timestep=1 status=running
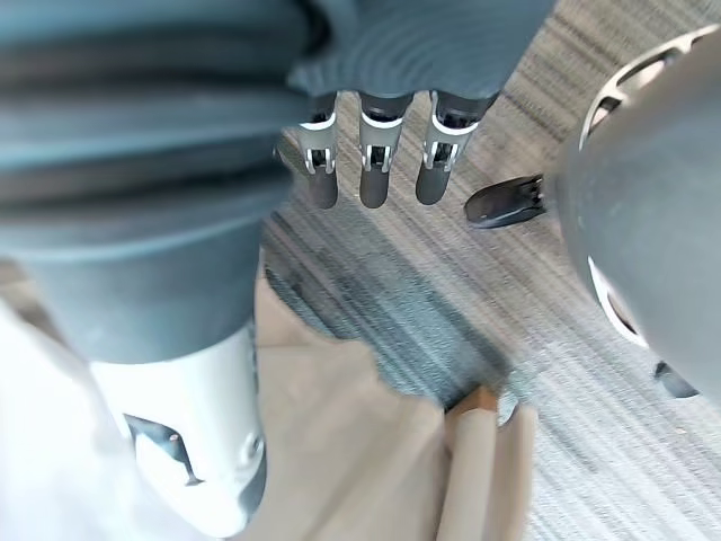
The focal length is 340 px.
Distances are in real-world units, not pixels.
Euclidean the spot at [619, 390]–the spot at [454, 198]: 16.1 inches.
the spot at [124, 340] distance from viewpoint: 2.3 inches.
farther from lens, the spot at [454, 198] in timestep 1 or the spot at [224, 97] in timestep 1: The spot at [454, 198] in timestep 1.
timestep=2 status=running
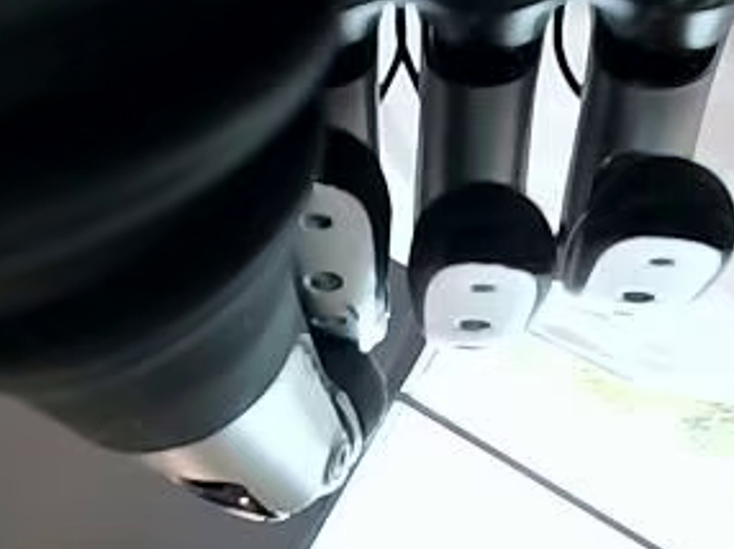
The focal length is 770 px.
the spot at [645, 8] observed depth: 3.7 inches.
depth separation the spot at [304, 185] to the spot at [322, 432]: 1.6 inches.
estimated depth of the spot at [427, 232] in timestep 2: 4.7 inches.
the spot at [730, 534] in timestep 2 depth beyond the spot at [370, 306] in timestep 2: 72.4 inches.
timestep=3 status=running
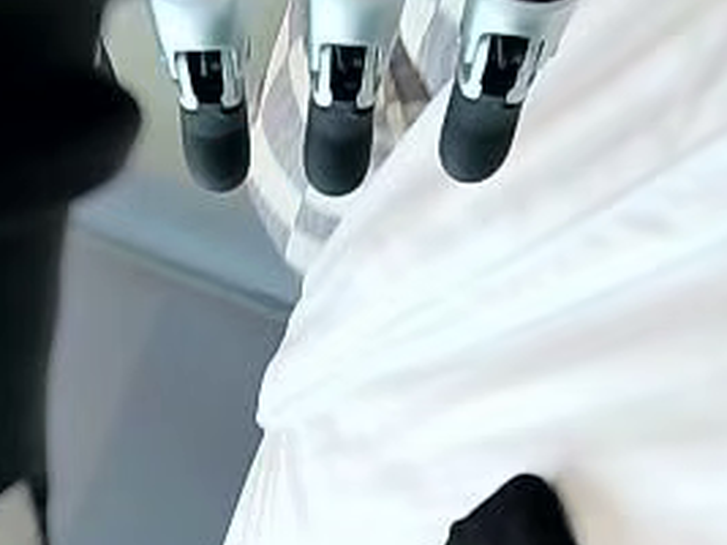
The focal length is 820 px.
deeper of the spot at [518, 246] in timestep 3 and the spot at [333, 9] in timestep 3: The spot at [518, 246] in timestep 3.
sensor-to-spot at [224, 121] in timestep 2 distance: 2.5 inches.
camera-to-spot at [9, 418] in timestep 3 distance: 2.5 inches.
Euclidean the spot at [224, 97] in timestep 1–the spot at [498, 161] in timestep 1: 23.2 inches.
